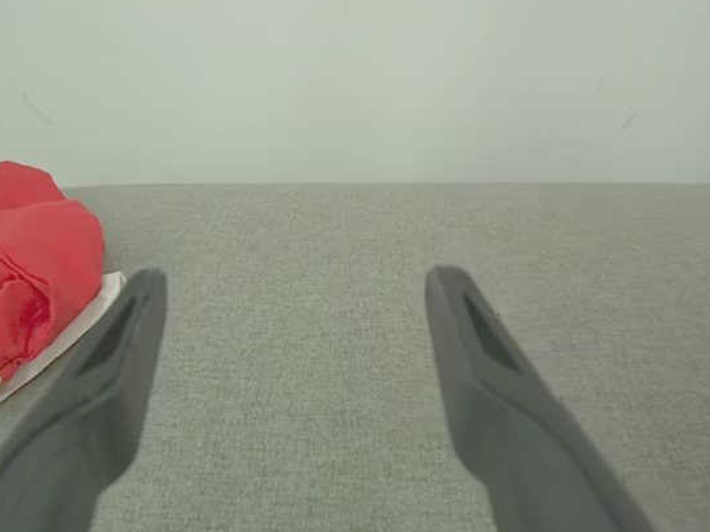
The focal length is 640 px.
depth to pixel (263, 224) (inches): 16.1
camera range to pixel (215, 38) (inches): 22.9
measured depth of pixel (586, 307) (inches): 12.7
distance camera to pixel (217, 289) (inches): 13.2
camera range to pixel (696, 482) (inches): 9.3
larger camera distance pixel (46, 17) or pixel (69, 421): pixel (46, 17)
